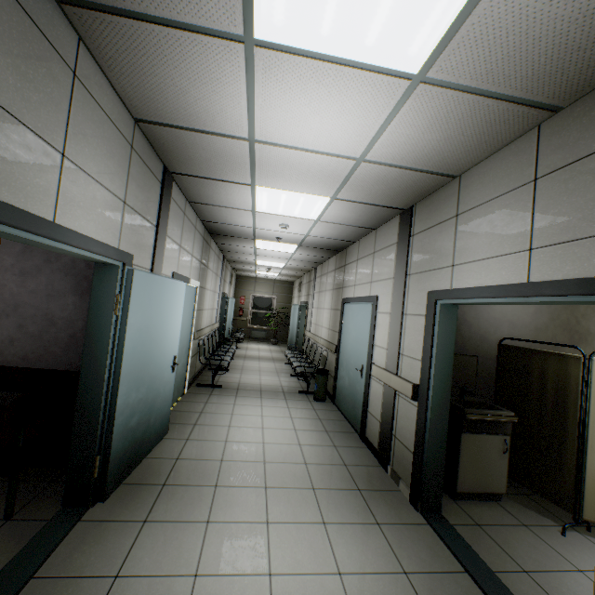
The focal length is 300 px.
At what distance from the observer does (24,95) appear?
142 centimetres

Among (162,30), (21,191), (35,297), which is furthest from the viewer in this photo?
(35,297)

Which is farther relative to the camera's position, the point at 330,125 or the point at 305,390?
the point at 305,390

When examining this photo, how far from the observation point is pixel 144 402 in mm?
3135

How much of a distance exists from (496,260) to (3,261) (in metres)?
4.73

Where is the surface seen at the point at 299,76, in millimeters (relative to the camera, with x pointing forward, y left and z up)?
(1854, -14, 1376)

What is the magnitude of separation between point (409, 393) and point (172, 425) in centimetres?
330

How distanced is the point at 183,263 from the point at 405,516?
4.26m

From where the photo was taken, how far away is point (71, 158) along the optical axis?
1798 mm

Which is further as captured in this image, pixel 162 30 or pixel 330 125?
pixel 330 125

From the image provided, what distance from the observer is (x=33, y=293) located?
317 cm

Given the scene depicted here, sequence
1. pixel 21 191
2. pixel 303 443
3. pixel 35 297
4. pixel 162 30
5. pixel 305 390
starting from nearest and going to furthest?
pixel 21 191 → pixel 162 30 → pixel 35 297 → pixel 303 443 → pixel 305 390

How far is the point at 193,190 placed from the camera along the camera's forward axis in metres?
3.98

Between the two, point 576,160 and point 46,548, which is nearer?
point 576,160

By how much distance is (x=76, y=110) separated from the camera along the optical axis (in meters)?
1.80

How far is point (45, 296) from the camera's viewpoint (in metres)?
3.19

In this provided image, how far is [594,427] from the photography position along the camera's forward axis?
2846 mm

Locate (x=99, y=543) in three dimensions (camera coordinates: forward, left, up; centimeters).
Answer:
(217, 144, -180)

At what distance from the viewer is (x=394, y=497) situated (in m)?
3.11

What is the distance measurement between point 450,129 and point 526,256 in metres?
1.07

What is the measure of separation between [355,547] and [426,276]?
2583mm

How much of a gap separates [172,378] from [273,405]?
7.54ft

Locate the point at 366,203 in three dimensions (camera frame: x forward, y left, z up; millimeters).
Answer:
(3828, -891, 1214)
